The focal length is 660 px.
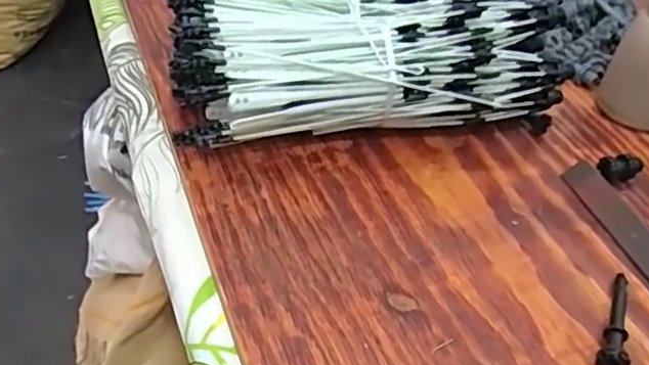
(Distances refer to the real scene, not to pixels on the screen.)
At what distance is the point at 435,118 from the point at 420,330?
217 millimetres

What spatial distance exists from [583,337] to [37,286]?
1.313 m

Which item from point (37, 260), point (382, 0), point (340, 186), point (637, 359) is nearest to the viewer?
point (637, 359)

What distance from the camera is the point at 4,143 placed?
1.992 metres

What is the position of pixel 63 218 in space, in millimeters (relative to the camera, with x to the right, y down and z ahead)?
(-614, 85, 1563)

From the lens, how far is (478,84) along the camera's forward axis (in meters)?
0.563

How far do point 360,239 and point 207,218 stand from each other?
121 mm

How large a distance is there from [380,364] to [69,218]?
4.289 ft

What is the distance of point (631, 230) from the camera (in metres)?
0.533

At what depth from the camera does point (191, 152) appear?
1.867 feet

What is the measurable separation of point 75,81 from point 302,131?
1629 mm

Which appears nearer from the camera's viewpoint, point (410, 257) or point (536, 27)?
point (410, 257)

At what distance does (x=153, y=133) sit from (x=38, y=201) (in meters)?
1.114

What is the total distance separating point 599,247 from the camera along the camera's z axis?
529mm

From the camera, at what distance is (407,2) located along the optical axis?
26.02 inches

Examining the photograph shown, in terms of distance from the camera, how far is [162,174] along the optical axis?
57.9 centimetres

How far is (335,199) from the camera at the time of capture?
1.796 ft

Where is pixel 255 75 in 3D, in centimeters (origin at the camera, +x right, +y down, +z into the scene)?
(-5.4, -8.4, 51.9)

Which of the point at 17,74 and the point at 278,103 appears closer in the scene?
the point at 278,103

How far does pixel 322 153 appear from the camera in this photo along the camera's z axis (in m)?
0.588

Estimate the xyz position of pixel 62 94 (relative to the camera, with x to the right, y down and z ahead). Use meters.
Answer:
(-0.790, -0.265, 2.012)

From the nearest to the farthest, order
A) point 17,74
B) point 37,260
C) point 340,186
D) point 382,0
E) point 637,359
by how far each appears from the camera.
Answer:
point 637,359
point 340,186
point 382,0
point 37,260
point 17,74

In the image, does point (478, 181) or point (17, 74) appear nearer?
point (478, 181)
